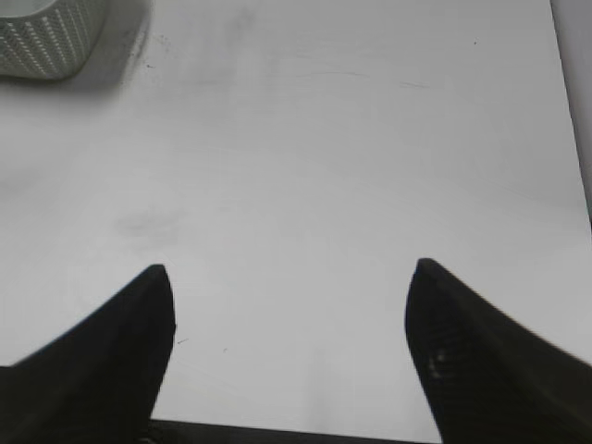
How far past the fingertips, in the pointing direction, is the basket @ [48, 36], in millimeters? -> approx. 270 millimeters
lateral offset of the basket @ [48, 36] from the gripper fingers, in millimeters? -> left 178 millimeters
